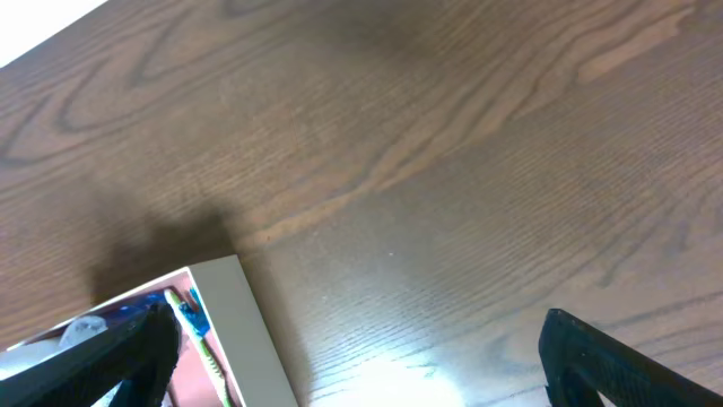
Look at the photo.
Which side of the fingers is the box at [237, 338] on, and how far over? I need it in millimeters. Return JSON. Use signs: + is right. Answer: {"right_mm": -110}
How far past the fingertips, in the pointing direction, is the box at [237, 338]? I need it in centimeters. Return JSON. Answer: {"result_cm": 17.6}
